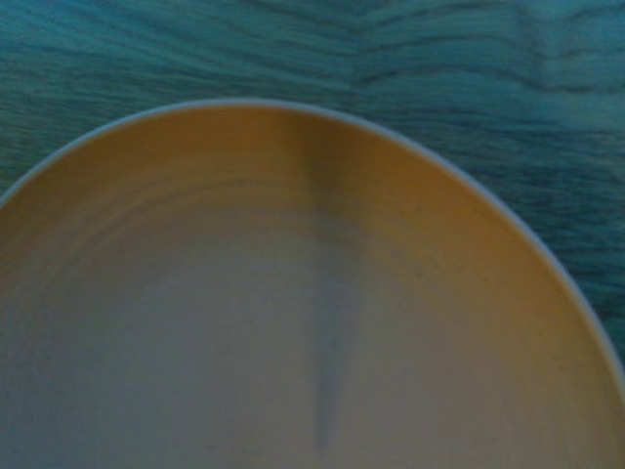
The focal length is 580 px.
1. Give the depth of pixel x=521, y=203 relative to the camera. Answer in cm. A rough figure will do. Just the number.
14
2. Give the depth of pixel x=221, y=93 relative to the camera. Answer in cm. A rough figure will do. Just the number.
16
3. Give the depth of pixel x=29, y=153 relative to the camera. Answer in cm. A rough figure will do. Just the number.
17
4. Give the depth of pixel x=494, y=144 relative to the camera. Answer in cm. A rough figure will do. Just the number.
14
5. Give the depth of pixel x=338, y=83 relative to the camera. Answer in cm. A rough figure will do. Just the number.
15
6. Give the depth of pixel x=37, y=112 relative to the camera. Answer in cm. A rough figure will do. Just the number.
17
